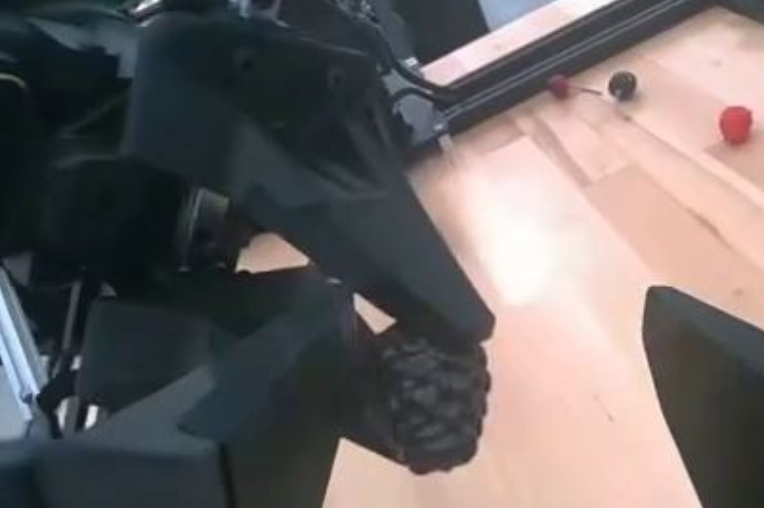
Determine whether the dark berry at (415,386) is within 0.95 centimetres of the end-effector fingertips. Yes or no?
No.
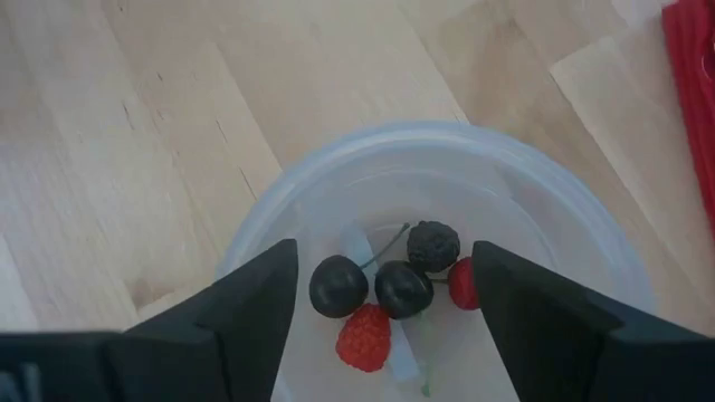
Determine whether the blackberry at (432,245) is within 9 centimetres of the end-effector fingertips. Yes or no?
Yes.
